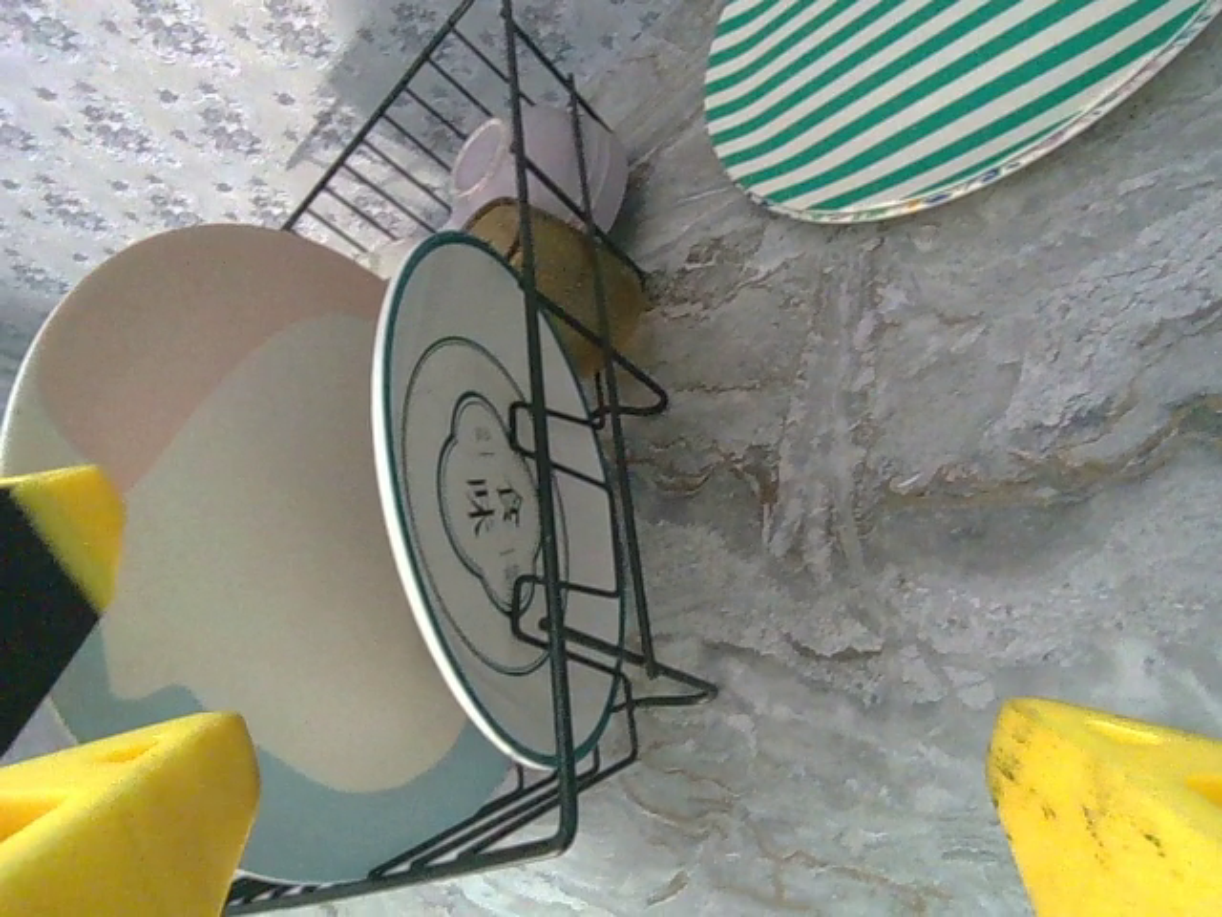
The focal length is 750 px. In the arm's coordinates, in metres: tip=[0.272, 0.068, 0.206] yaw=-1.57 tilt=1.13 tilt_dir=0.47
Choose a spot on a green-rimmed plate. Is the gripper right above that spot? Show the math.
Green-rimmed plate: pixel (487, 518)
Spot straight below the gripper: (1081, 799)
Error right in the picture ≈ -0.140 m
Error up in the picture ≈ 0.100 m
Picture right, in the arm's axes = (cos(yaw), sin(yaw)) = (cos(-1.57), sin(-1.57)) = (0.001, -1.000)
Picture up, in the arm's axes = (-sin(yaw), cos(yaw)) = (1.000, 0.001)
Move = error right × picture right + error up × picture up = -0.140 × (0.001, -1.000) + 0.100 × (1.000, 0.001) = (0.100, 0.140) m
Target = tip + move = (0.272, 0.068) + (0.100, 0.140) = (0.372, 0.208) m
Length of the move = √(0.100² + 0.140²) = 0.172 m
Lined up (within 0.02 m)? 0.172 ≥ 0.02, so no
